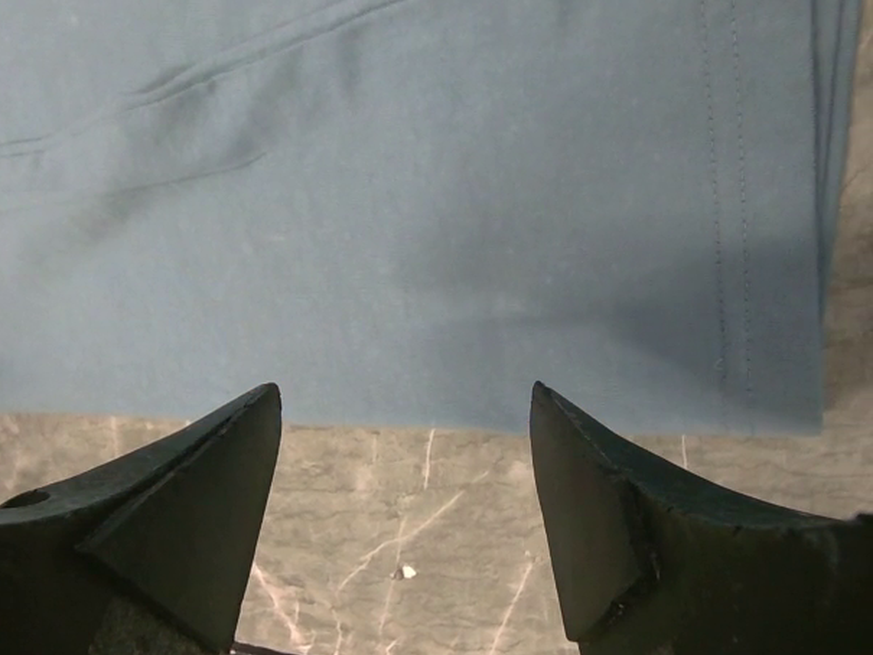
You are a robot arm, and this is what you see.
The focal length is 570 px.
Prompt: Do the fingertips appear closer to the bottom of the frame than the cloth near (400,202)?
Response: Yes.

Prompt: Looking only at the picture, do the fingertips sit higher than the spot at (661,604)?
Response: Yes.

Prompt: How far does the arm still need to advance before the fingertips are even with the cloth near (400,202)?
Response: It's 6.8 centimetres.

